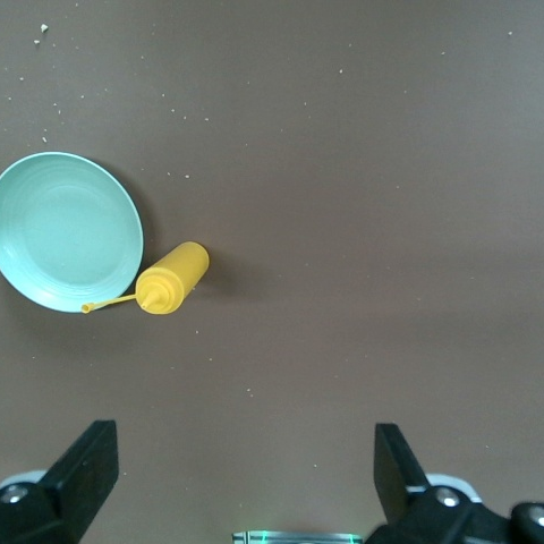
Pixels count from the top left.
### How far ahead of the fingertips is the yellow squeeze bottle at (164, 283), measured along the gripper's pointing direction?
~0.252 m

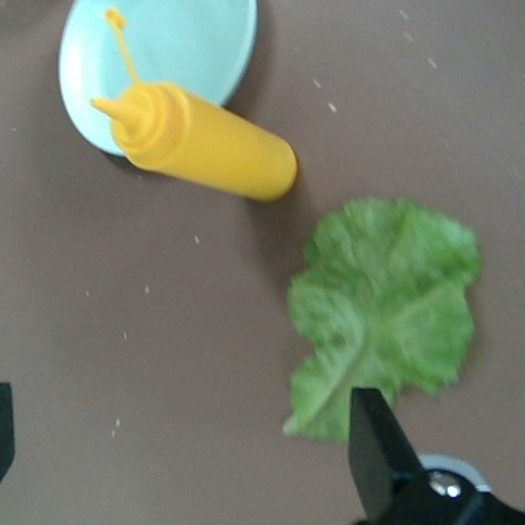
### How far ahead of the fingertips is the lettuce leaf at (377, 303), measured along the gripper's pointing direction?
~0.190 m

